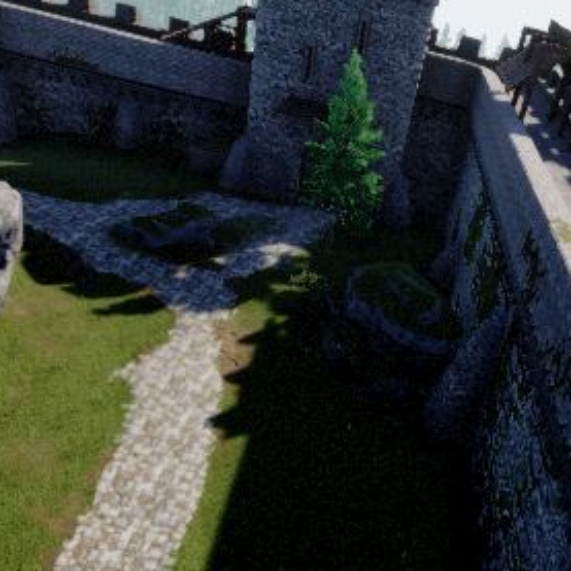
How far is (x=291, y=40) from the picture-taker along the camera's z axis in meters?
41.6

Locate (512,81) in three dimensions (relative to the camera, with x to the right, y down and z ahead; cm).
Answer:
(1083, -954, 3105)

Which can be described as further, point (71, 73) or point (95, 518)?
point (71, 73)

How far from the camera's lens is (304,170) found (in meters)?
46.1

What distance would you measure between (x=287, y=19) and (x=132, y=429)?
2725 centimetres

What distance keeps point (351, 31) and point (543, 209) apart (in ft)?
80.7

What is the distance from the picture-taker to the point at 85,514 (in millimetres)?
20253

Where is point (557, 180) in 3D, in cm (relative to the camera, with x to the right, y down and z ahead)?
(1137, -438, 2653)

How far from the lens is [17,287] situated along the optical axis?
30.1 m

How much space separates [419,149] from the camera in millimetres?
45694

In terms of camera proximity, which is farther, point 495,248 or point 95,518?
point 495,248

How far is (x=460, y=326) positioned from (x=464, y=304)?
3.42 m

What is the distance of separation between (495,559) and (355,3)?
32628 millimetres

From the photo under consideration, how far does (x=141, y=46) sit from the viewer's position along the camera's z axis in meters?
46.7

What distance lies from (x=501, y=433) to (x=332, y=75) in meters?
28.0

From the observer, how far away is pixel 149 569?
1868cm

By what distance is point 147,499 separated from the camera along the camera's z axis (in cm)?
2097

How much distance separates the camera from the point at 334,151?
114 feet

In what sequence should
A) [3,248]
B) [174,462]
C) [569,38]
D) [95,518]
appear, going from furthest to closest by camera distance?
[569,38] → [3,248] → [174,462] → [95,518]

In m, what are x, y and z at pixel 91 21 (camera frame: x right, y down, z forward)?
(-12.21, -17.29, 50.74)

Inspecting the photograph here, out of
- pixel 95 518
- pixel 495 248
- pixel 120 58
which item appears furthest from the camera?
pixel 120 58

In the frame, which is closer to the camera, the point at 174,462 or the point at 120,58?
the point at 174,462

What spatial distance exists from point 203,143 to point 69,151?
8.25 meters
